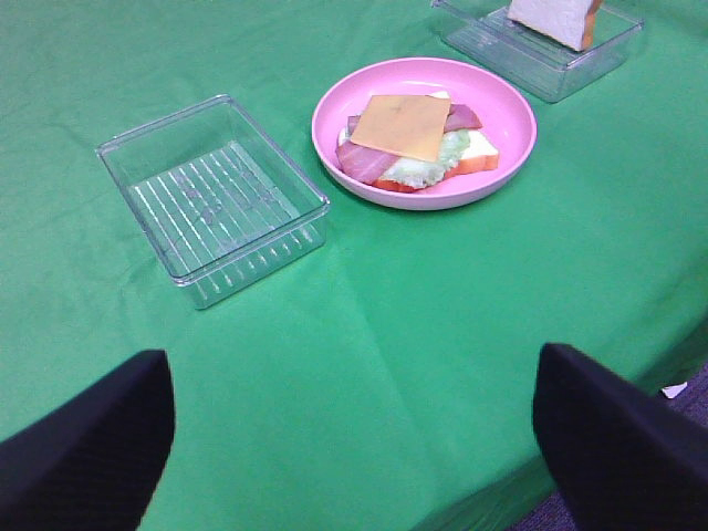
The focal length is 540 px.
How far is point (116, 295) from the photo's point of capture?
44.1 centimetres

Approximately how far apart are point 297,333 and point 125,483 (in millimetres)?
315

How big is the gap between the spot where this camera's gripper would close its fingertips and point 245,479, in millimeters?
262

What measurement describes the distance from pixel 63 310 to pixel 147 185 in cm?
14.4

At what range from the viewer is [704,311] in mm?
420

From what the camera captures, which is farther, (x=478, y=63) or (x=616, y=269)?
(x=478, y=63)

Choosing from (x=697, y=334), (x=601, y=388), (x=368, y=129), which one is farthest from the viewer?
(x=368, y=129)

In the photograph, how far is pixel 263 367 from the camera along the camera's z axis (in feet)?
1.293

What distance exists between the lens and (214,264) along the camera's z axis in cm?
39.5

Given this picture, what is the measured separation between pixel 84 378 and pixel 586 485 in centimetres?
38.1

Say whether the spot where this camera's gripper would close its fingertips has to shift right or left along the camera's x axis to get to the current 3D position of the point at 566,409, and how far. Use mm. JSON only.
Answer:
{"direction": "right", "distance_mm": 41}

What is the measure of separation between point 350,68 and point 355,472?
0.457 metres

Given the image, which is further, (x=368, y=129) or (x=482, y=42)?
(x=482, y=42)

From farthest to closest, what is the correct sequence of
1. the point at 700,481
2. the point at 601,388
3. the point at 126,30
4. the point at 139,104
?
the point at 126,30 > the point at 139,104 > the point at 601,388 > the point at 700,481

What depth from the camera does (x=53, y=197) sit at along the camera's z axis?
1.705ft

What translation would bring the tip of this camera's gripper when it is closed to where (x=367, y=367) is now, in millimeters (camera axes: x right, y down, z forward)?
(12, 59, 270)

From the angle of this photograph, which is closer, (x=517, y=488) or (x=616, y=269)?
(x=517, y=488)

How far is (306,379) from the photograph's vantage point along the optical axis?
0.386 metres

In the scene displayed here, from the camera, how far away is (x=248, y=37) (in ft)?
2.287

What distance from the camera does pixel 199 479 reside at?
34.6 cm

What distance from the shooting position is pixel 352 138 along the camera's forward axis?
50.5 centimetres

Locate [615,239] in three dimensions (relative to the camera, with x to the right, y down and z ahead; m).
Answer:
(0.219, -0.002, 0.456)

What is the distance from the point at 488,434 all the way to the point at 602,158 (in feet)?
0.984

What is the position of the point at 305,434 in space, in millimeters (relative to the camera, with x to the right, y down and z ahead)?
(-30, 127, 362)

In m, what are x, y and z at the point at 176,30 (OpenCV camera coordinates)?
(-0.228, -0.275, 0.716)

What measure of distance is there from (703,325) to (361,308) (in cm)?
26.7

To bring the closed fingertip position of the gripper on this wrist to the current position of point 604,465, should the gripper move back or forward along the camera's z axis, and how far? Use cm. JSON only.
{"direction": "back", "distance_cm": 2.8}
